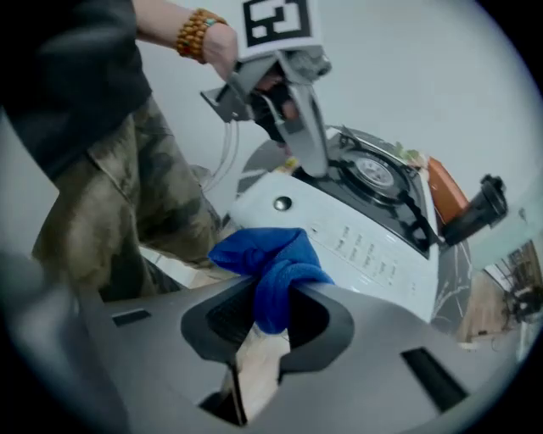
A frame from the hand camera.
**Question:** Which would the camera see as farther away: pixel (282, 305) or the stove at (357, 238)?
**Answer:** the stove at (357, 238)

